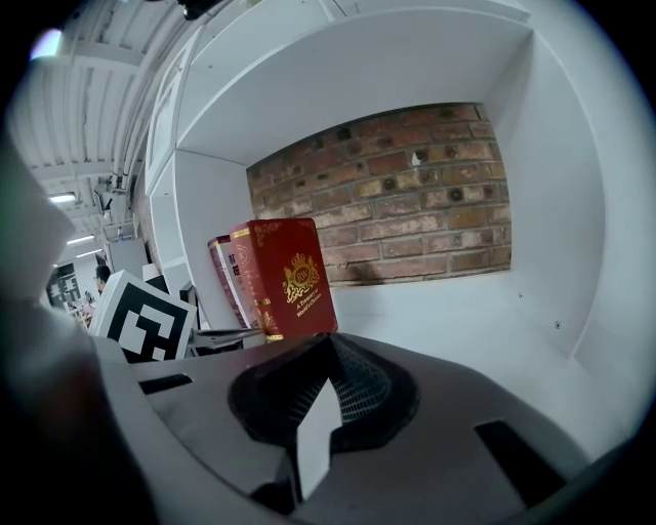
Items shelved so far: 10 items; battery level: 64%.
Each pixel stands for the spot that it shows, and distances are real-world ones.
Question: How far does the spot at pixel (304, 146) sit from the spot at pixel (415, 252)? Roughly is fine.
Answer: approximately 463 mm

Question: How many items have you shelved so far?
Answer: 10 items

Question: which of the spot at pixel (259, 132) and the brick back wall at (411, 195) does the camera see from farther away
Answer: the brick back wall at (411, 195)

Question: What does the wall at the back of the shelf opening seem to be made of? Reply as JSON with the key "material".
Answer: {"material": "brick"}

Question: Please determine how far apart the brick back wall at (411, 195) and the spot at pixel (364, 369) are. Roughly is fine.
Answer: approximately 421 mm

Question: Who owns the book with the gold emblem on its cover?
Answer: I can't tell from the photo who owns that book.

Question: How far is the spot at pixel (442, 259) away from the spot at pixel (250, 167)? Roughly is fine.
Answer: approximately 724 mm

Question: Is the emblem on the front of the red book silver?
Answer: No, it's gold.

